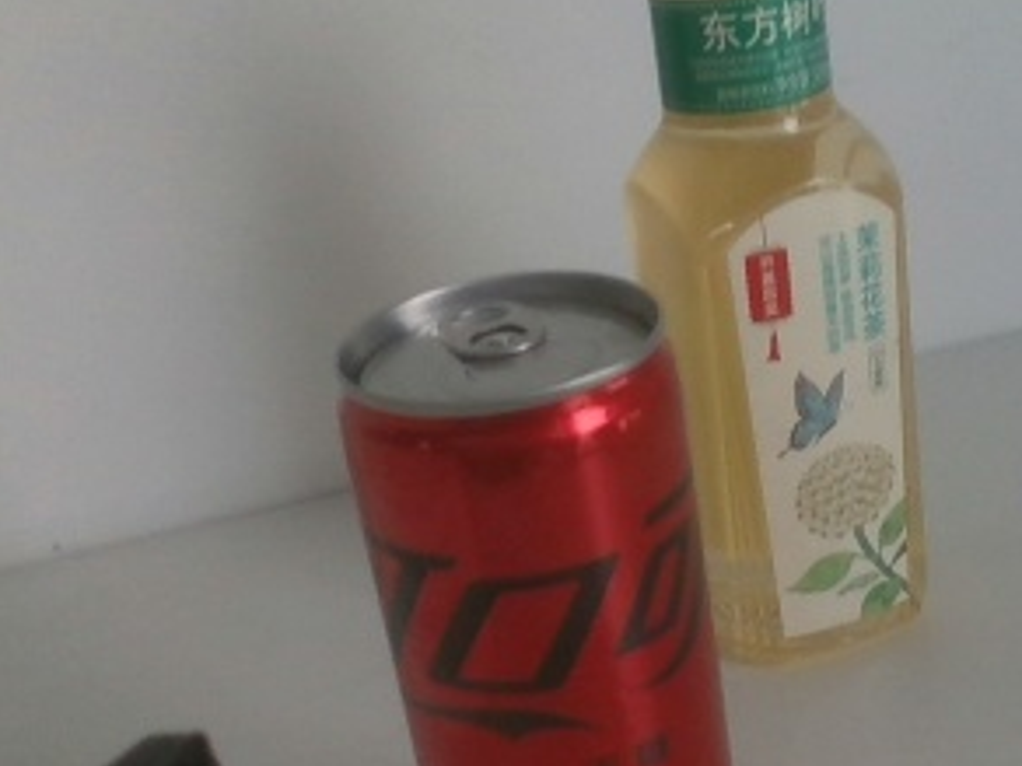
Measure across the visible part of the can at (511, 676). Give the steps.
Actual size ≈ 5.3 cm
Endpoints: (403, 693), (711, 647)
Size in the image = √((711 - 403)² + (693 - 647)²) = 311 px
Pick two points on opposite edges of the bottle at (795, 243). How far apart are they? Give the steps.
Actual size ≈ 6.3 cm
Endpoints: (639, 263), (903, 230)
Size in the image = √((903 - 639)² + (263 - 230)²) = 266 px
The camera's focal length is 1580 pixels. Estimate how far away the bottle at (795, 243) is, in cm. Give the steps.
Distance from the camera = focal length × actual size / size in the image = 1580 × 6.3 / 266 = 37.4 cm
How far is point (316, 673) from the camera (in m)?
0.455
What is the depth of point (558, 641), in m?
0.249
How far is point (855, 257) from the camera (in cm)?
36.9
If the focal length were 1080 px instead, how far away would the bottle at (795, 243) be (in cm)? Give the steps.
Distance from the camera = focal length × actual size / size in the image = 1080 × 6.3 / 266 = 25.6 cm
